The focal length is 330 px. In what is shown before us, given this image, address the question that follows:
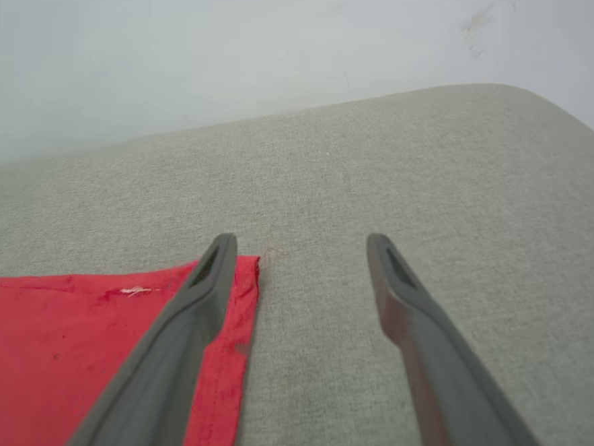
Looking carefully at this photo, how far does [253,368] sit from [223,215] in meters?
0.12

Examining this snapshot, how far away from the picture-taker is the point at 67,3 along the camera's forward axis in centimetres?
43.2

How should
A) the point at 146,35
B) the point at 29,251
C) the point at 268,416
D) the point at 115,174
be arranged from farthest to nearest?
the point at 146,35, the point at 115,174, the point at 29,251, the point at 268,416

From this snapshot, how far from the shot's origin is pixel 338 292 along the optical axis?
0.20 meters

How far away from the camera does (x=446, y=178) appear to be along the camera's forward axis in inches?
10.09

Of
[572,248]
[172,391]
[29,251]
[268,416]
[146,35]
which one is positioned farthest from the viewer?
[146,35]

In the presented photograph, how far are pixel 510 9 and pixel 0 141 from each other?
33.52 inches

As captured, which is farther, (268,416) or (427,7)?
(427,7)

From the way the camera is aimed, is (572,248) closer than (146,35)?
Yes

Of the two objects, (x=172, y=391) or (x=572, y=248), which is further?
(x=572, y=248)

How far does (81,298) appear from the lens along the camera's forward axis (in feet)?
0.69

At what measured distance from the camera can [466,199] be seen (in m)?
0.24

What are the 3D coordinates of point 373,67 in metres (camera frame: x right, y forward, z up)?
(0.121, 0.523, 0.248)

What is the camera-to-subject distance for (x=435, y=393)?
61 millimetres

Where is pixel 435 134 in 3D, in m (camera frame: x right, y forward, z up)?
(0.128, 0.304, 0.082)

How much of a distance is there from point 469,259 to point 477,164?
10.2 centimetres

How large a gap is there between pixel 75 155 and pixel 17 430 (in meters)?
0.32

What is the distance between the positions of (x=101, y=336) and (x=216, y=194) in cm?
13.5

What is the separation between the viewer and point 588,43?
52.3 centimetres

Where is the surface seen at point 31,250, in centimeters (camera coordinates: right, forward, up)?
(-21.2, 25.9, -2.2)

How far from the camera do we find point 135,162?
345mm

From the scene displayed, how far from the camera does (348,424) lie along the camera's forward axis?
150mm

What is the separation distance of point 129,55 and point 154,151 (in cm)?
22.5
